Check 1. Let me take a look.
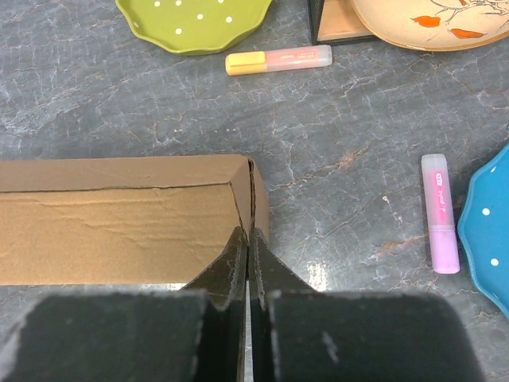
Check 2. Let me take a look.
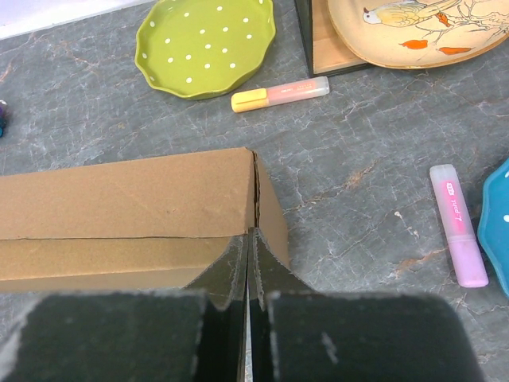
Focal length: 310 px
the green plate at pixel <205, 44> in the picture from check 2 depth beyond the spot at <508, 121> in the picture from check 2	9.8 cm
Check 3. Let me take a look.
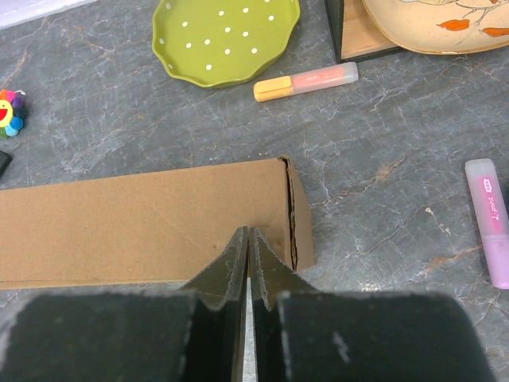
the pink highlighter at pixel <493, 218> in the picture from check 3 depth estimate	27.7 cm
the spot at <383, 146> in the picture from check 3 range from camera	32.9 cm
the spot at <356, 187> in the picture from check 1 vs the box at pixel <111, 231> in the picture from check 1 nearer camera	the box at pixel <111, 231> in the picture from check 1
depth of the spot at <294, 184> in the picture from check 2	34.8 cm
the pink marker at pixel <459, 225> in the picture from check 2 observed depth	28.7 cm
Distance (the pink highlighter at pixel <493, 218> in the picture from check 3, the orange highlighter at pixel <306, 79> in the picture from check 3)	22.9 cm
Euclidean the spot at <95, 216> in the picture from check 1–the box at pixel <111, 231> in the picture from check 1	1.0 cm
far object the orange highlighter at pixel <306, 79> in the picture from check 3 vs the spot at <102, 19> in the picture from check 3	the spot at <102, 19> in the picture from check 3
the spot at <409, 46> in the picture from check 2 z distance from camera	34.0 cm
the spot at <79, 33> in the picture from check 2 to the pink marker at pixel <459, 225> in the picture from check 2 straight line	58.3 cm
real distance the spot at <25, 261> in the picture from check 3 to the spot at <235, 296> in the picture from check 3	16.8 cm
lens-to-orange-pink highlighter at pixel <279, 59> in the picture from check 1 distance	34.1 cm
